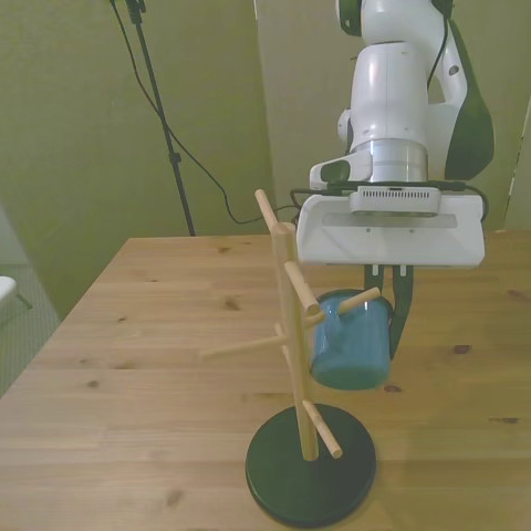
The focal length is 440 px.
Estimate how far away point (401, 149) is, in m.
0.448
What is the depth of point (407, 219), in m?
0.465
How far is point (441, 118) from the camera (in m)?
0.529
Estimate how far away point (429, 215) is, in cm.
46.5
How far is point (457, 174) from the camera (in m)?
0.551
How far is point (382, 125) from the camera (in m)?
0.456
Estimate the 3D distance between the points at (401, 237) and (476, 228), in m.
0.079
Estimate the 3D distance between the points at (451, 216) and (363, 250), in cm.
10.2
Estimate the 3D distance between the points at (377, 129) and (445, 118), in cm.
12.1
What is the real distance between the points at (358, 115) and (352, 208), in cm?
10.4
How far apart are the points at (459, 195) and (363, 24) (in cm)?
35.4
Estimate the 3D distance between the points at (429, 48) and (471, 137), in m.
0.183
